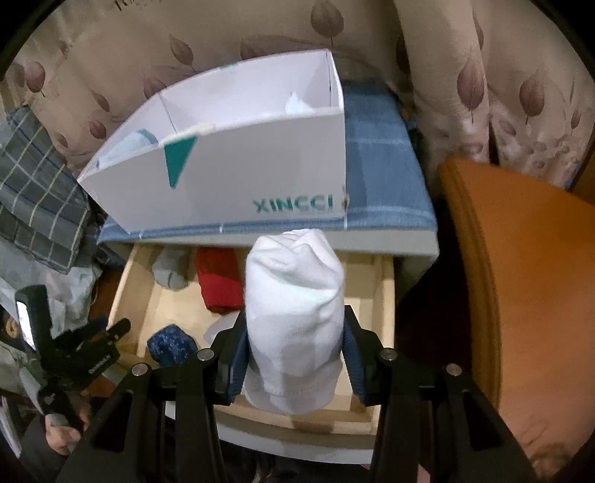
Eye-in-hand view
> Does the rolled white underwear surpass 2 cm in width?
yes
> Kindly provide the distance between the white box seen at (238, 178) and the open drawer seen at (387, 297). In cm, please. Leave out the unit.
19.1
> I want the one farther from the camera, the white box or the open drawer.
open drawer
